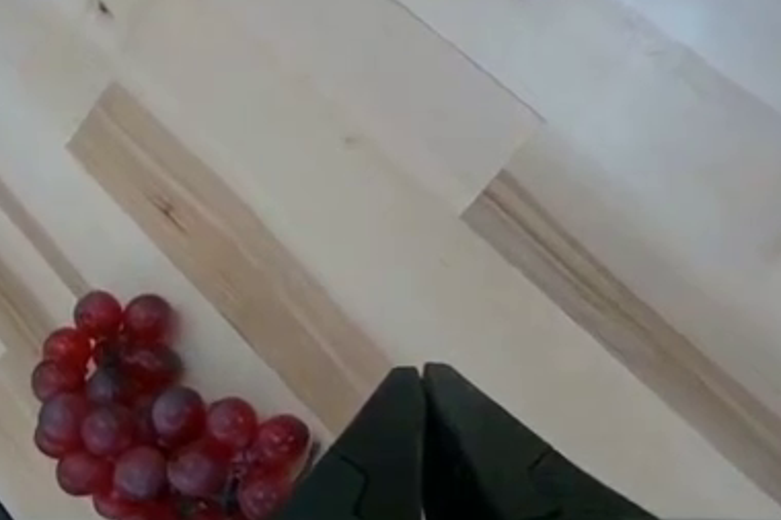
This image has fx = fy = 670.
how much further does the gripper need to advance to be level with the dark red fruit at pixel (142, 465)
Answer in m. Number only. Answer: 0.09
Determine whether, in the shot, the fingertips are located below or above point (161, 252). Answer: below
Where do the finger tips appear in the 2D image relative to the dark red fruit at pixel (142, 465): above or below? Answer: above
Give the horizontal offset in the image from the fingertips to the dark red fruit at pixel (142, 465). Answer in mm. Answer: left 83
